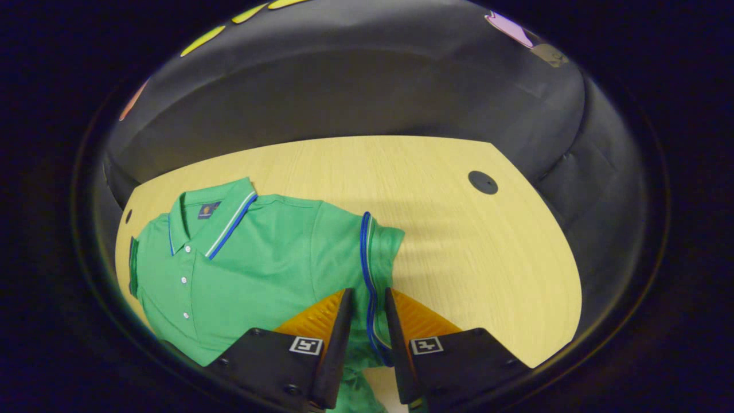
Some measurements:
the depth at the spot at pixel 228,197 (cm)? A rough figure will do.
Roughly 19 centimetres from the viewpoint.
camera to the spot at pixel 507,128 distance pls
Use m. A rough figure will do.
0.29 metres or so.
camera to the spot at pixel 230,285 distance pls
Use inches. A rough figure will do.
It's roughly 5 inches from the lens.
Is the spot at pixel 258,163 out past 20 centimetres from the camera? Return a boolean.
True
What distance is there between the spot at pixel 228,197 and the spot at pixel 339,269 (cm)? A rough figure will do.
Best guess: 18 centimetres.
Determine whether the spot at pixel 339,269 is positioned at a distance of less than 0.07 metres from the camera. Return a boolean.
False
